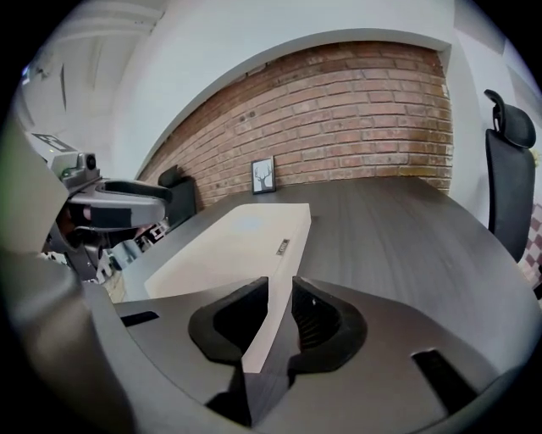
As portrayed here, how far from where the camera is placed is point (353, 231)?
26.0 centimetres

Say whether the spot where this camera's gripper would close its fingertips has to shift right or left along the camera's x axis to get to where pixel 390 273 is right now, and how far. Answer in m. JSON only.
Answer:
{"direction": "right", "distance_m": 0.182}

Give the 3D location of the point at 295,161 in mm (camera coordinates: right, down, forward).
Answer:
(96, -285, 639)

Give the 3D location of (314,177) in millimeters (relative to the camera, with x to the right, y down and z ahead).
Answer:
(194, -201, 645)

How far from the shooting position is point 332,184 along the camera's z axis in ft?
1.865

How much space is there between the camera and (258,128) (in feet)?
2.012

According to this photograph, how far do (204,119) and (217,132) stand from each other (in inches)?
6.23

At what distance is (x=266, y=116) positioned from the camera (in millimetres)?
567

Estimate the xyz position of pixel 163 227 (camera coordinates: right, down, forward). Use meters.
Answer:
(-1.453, 0.152, 1.313)

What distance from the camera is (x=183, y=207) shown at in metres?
1.012

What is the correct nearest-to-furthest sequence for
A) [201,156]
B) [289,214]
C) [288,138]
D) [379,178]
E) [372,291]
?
[372,291] < [289,214] < [379,178] < [288,138] < [201,156]

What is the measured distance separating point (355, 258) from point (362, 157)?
53.4 centimetres

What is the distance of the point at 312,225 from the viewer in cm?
32.2

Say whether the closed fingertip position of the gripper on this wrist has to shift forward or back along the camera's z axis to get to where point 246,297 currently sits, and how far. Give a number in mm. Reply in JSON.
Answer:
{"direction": "back", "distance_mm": 32}

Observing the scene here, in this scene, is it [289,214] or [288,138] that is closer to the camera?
[289,214]

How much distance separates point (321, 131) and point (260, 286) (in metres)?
0.658

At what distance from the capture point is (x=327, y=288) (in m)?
0.078

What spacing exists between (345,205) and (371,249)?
196 millimetres

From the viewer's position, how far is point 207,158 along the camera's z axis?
0.839 meters

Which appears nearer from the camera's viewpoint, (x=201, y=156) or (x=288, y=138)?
(x=288, y=138)

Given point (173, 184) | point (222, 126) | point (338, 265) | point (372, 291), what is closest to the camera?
point (372, 291)

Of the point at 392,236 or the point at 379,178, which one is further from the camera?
the point at 379,178

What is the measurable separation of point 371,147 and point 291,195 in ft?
1.436

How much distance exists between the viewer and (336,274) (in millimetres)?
185

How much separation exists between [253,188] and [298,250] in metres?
0.582

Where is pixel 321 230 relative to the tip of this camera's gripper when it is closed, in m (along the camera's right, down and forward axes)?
(0.111, -0.017, 0.188)

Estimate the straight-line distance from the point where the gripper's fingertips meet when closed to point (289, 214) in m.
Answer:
0.191
